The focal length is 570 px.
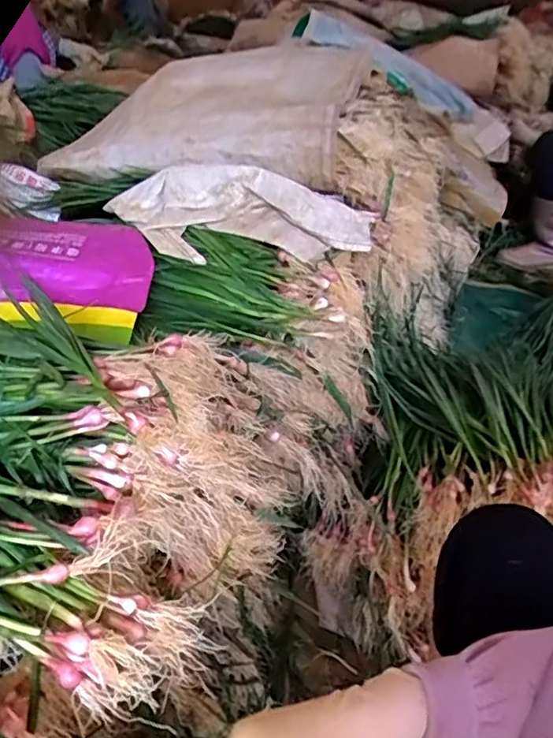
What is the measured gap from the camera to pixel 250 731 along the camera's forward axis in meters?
0.354

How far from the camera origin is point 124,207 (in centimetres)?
94.4

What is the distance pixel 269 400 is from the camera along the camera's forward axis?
769 millimetres

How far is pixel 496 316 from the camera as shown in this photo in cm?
160.0

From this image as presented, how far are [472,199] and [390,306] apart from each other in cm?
51.4

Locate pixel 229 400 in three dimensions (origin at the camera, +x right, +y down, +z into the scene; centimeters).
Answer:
(-5.8, 3.9, 71.5)

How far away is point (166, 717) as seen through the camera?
1.834 feet

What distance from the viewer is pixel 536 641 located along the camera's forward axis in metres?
0.364

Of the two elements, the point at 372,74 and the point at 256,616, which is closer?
the point at 256,616

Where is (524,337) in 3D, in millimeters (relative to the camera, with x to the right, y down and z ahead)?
(649, -81, 1500)

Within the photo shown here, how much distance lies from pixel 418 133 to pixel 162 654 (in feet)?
3.076

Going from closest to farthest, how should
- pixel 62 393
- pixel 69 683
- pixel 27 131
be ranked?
pixel 69 683 < pixel 62 393 < pixel 27 131

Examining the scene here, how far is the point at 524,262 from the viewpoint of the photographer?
1.981m

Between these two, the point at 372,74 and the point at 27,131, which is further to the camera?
the point at 27,131

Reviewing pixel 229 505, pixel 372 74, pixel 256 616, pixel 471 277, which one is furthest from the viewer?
pixel 471 277

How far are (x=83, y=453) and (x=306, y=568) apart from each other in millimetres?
485

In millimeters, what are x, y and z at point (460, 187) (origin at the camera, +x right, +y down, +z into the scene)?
(400, -395, 1245)

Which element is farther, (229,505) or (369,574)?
(369,574)

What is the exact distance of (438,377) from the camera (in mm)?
944

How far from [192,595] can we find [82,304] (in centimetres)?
39.8

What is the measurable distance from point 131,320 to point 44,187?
0.504 metres

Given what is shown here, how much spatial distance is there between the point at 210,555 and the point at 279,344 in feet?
0.994

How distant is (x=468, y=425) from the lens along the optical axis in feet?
2.721
